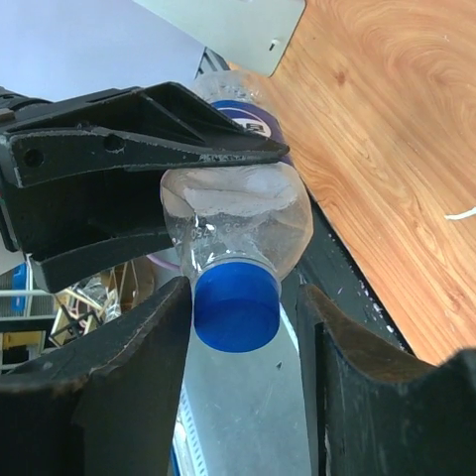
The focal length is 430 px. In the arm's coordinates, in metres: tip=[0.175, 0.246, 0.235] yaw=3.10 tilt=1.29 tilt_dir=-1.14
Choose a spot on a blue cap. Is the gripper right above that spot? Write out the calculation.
Blue cap: at (236, 293)
Spot straight below the gripper: (242, 287)
Gap right in the image ≈ 0.009 m
Gap up in the image ≈ -0.002 m
Image right, in the arm's axes = (cos(yaw), sin(yaw)) = (cos(3.10), sin(3.10)) = (-0.999, 0.042)
Image up, in the arm's axes = (-sin(yaw), cos(yaw)) = (-0.042, -0.999)
Move = gap right × image right + gap up × image up = 0.009 × (-0.999, 0.042) + (-0.002) × (-0.042, -0.999) = (-0.009, 0.002) m
Goal = tip + move = (0.175, 0.246) + (-0.009, 0.002) = (0.166, 0.248) m
Distance to move = √((-0.009)² + 0.002²) = 0.009 m
Lined up (within 0.02 m)? 0.009 < 0.02, so yes
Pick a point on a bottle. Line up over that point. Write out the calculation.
Bottle: at (238, 222)
Spot straight below the gripper: (242, 287)
Gap right in the image ≈ -0.018 m
Gap up in the image ≈ 0.027 m
Image right, in the arm's axes = (cos(yaw), sin(yaw)) = (cos(3.10), sin(3.10)) = (-0.999, 0.042)
Image up, in the arm's axes = (-sin(yaw), cos(yaw)) = (-0.042, -0.999)
Move = gap right × image right + gap up × image up = -0.018 × (-0.999, 0.042) + 0.027 × (-0.042, -0.999) = (0.017, -0.028) m
Goal = tip + move = (0.175, 0.246) + (0.017, -0.028) = (0.192, 0.218) m
Distance to move = √(0.017² + (-0.028)²) = 0.033 m
Lined up before the move (within 0.02 m)? 0.033 ≥ 0.02, so no
